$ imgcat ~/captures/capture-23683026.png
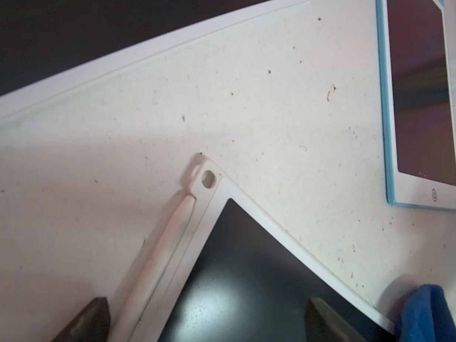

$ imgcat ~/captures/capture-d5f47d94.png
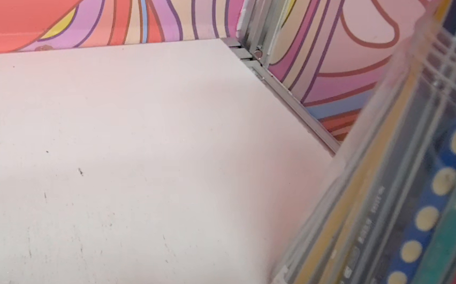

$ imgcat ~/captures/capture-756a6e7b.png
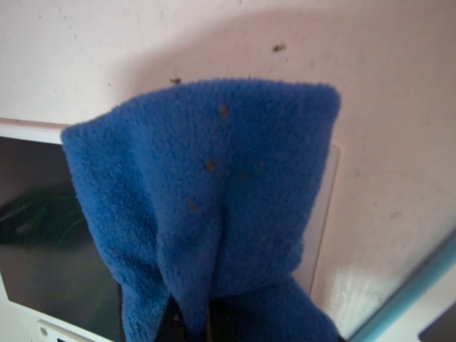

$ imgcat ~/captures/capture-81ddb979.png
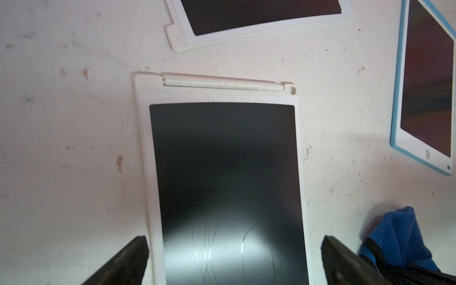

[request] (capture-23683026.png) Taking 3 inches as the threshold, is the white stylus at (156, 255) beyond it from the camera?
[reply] Yes
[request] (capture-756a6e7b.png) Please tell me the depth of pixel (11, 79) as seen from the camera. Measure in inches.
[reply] 4.2
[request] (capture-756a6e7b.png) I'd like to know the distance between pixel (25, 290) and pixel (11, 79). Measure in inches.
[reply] 6.4
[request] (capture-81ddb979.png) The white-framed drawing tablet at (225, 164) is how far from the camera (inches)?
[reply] 6.4
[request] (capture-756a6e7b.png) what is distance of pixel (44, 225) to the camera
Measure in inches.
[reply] 5.1
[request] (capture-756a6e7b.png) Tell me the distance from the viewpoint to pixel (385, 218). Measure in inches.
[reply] 3.5
